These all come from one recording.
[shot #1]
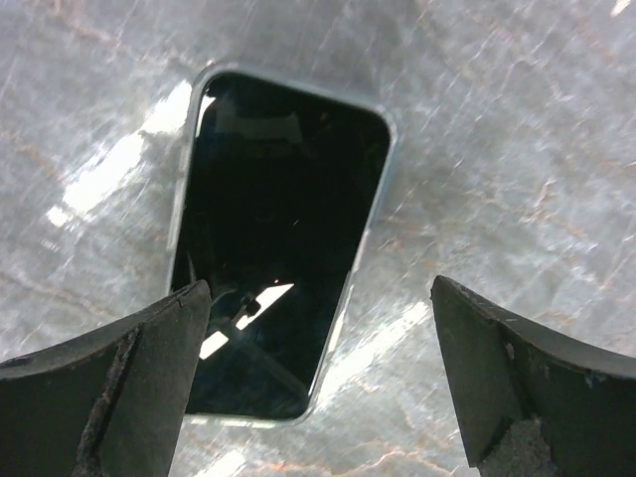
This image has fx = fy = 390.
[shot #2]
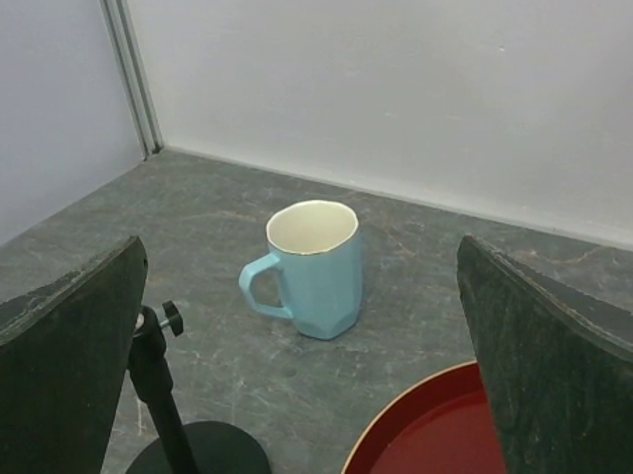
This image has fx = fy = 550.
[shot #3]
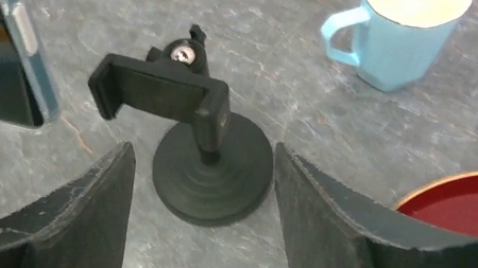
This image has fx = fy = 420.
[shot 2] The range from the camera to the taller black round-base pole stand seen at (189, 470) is 368 mm.
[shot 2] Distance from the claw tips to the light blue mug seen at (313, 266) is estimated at 309 mm.
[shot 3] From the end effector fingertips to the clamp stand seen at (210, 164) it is 227 mm.
